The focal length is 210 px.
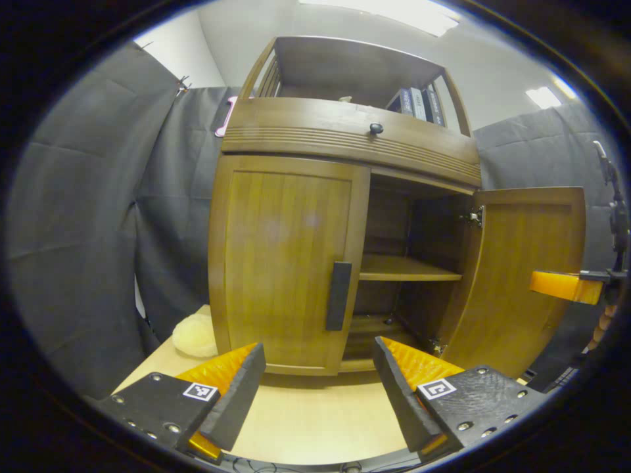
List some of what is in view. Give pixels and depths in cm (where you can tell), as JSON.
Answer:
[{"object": "black knob", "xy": [377, 129], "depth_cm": 37.4}, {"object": "light wooden table", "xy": [303, 414]}, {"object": "inner shelf", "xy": [409, 268]}]

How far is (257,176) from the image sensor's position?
1.195 feet

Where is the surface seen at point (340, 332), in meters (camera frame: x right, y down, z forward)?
(0.054, 0.242, 0.418)

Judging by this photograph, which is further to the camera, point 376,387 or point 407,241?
point 407,241

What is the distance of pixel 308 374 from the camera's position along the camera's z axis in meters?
0.43

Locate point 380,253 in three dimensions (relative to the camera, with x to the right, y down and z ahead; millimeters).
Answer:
(244, 74, 756)

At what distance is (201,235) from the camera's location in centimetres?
89.1

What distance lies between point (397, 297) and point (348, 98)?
94.9 centimetres

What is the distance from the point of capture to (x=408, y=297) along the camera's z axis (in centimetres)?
72.5

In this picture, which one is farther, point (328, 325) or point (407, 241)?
point (407, 241)

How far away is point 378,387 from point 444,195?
699 mm

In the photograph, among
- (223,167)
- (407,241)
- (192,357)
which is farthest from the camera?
(407,241)

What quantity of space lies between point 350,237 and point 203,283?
32.92 inches

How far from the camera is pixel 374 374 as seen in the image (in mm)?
544

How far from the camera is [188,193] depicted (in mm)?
871

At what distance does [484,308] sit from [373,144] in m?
0.49

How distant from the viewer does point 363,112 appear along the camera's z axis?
37.8 centimetres

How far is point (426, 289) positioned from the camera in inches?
24.23
